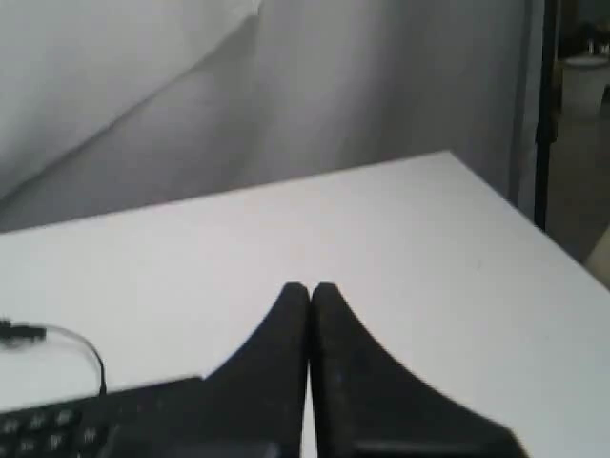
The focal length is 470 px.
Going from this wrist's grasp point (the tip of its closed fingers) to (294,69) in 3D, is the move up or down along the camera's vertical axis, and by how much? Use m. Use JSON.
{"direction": "up", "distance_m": 0.287}

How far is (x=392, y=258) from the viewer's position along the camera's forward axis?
19.24 inches

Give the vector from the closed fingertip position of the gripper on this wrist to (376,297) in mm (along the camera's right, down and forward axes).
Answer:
(66, 47, 318)

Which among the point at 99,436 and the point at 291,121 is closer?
the point at 99,436

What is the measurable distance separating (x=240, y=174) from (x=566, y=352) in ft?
2.23

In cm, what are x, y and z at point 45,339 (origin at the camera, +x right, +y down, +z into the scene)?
(-25.0, 12.5, 45.9)

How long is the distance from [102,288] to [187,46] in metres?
0.46

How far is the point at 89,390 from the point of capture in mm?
393

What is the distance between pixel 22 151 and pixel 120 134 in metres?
0.17

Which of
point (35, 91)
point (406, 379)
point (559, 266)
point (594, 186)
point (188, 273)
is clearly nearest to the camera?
point (406, 379)

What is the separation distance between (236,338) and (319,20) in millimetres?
597

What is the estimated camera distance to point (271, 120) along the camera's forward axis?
0.88 m

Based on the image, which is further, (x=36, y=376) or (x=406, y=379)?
(x=36, y=376)

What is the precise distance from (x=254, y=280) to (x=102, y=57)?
52.6cm

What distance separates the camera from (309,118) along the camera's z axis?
890 millimetres

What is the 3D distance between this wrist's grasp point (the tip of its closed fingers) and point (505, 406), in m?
0.26

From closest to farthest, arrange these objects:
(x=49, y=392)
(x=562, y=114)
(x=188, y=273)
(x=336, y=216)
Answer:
(x=49, y=392)
(x=188, y=273)
(x=336, y=216)
(x=562, y=114)

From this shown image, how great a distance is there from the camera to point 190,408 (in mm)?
63

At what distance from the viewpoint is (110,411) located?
1.105 feet

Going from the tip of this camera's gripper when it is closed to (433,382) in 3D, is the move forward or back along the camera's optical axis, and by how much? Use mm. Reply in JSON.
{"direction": "forward", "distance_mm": 227}

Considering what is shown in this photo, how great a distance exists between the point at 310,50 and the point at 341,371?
81.9 cm

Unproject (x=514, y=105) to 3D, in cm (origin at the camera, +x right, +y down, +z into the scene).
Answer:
(41.3, -20.6, 93.3)

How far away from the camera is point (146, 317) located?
18.19 inches

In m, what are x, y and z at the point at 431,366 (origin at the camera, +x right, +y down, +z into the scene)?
(0.097, 0.119, 0.360)

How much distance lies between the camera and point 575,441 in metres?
0.29

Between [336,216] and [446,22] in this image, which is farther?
[446,22]

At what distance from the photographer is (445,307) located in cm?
41.3
